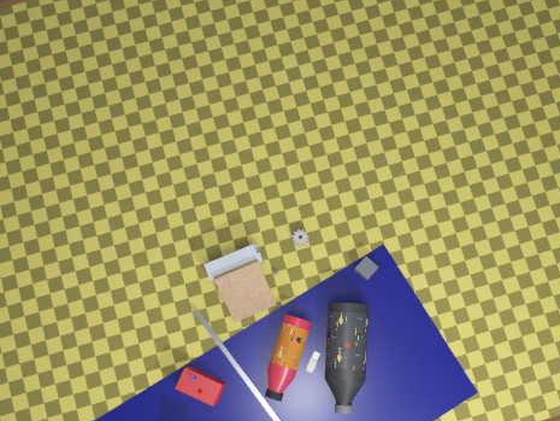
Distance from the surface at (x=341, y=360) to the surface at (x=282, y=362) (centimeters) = 10.0
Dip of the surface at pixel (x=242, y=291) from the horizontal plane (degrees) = 36
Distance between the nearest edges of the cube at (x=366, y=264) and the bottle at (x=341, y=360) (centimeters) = 4.5
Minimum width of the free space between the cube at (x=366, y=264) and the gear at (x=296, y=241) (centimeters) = 9.6
